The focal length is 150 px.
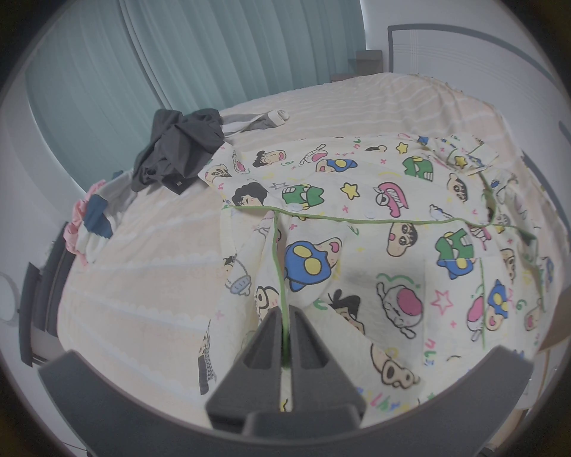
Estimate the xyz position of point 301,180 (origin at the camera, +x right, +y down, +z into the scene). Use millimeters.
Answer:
(21, -62, 195)

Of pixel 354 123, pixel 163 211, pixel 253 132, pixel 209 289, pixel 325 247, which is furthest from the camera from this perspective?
pixel 253 132

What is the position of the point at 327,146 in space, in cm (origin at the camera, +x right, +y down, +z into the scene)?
(7.5, -14.5, 24.9)

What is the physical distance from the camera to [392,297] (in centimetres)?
10.9

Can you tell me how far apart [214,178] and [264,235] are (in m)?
0.123

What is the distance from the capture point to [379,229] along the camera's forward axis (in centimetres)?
14.6

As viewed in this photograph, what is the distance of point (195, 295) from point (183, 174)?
0.194 metres

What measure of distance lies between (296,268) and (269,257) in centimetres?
2.3

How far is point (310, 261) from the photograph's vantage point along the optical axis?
120 millimetres

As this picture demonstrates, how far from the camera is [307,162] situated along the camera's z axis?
0.241 m

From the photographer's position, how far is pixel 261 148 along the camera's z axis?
288mm

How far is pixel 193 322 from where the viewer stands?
0.434 ft

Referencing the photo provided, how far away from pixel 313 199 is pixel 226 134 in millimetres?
447

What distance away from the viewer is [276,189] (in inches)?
7.04

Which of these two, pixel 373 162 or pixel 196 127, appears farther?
pixel 196 127

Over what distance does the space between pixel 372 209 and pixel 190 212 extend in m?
0.272

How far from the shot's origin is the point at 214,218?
0.704 ft

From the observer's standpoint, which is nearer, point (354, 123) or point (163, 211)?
point (163, 211)

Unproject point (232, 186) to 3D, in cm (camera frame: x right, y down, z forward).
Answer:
(-6.5, -5.2, 18.1)

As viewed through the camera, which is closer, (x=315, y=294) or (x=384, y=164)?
(x=315, y=294)

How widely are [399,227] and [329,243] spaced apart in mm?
84

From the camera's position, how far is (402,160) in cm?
17.5

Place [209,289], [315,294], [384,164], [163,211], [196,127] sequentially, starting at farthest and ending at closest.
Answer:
1. [163,211]
2. [196,127]
3. [384,164]
4. [209,289]
5. [315,294]
